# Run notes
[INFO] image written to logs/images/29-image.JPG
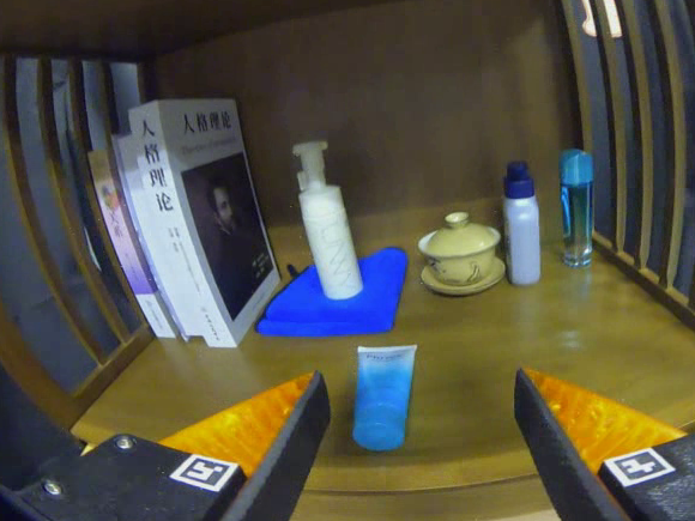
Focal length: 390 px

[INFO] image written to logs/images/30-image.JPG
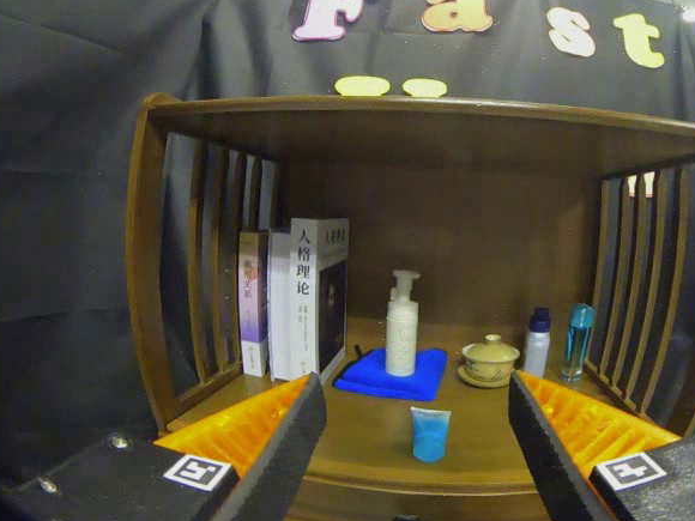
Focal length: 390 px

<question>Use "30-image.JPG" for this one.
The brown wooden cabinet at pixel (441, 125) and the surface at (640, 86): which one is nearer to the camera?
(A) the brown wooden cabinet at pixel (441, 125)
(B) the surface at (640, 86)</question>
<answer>A</answer>
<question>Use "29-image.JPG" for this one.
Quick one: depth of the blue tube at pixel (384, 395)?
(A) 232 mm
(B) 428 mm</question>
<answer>A</answer>
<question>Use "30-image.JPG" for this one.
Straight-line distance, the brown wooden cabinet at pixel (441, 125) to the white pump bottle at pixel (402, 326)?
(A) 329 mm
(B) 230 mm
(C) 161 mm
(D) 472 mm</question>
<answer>A</answer>
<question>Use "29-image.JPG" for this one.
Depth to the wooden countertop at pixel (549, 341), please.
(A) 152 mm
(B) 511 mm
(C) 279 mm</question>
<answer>C</answer>
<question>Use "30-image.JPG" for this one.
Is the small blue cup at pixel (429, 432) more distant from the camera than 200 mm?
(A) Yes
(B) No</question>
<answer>A</answer>
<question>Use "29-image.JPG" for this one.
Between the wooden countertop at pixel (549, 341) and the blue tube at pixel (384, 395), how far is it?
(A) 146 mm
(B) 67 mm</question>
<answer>A</answer>
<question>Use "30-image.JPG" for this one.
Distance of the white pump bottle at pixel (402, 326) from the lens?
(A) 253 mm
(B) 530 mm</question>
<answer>B</answer>
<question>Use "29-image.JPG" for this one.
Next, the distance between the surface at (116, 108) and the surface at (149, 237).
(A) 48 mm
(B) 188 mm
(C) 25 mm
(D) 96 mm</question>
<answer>B</answer>
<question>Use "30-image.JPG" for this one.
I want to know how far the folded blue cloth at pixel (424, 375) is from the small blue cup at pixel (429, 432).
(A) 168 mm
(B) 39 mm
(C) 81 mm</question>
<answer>A</answer>
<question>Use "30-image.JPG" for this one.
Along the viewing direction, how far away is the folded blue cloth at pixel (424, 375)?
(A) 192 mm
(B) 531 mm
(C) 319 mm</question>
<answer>B</answer>
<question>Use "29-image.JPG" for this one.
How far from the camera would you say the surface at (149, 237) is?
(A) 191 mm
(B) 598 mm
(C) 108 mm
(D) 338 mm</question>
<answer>D</answer>
